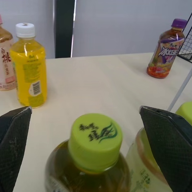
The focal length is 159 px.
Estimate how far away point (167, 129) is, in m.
0.07
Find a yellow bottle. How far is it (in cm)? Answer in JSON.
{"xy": [29, 66], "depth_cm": 26.0}
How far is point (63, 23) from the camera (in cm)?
60.8
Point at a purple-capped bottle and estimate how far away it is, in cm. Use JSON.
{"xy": [164, 49], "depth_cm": 41.0}
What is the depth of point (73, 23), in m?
0.61
